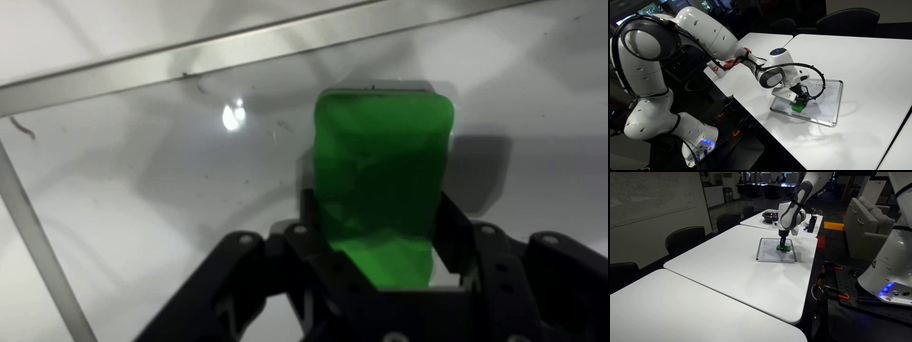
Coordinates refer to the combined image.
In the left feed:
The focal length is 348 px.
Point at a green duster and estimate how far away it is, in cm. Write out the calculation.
Position in the image: (380, 133)
Endpoints: (313, 181), (441, 186)
Size in pixels = √((441 − 313)² + (186 − 181)²) = 128 px
True size ≈ 5.4 cm
Depth = focal length × true size ÷ size in pixels = 348 × 5.4 ÷ 128 = 14.7 cm
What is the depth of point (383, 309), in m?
0.077
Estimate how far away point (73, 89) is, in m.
0.163
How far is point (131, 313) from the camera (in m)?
0.204
